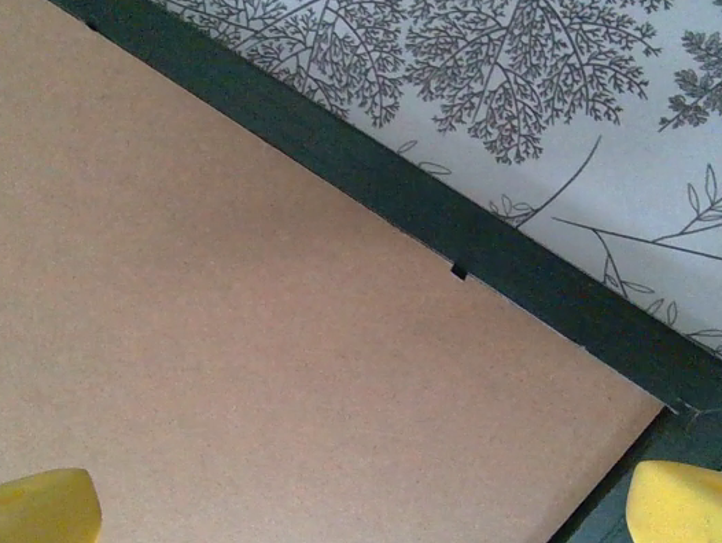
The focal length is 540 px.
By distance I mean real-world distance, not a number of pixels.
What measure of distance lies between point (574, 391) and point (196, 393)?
0.109m

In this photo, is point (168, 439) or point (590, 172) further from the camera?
point (168, 439)

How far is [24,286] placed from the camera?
0.180 metres

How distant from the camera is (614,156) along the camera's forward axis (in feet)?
0.434

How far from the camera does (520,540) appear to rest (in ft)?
0.467

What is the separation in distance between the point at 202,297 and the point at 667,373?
0.410 feet

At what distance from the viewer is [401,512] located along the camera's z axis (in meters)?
0.150

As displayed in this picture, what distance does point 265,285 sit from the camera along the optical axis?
154mm

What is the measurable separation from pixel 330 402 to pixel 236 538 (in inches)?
2.27

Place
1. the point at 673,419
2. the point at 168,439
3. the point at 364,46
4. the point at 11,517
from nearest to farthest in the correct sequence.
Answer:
the point at 11,517, the point at 673,419, the point at 364,46, the point at 168,439

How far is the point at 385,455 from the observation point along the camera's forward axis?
0.492 feet

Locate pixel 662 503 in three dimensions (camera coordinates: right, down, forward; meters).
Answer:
(0.048, 0.037, 0.084)

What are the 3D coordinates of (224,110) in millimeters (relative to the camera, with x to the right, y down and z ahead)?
(-38, -45, 150)

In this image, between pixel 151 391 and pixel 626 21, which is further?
pixel 151 391

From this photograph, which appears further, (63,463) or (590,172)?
(63,463)

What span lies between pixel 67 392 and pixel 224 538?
0.072m

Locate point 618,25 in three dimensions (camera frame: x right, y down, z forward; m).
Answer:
(0.062, -0.059, 0.130)

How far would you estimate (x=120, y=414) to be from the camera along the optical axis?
173 millimetres

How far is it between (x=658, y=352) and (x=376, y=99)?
9.6 centimetres

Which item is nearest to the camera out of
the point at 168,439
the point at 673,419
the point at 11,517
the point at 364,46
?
the point at 11,517

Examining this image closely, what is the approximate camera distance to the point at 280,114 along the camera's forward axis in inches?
5.76

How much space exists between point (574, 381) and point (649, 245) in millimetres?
38

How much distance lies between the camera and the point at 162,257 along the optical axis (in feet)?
0.534
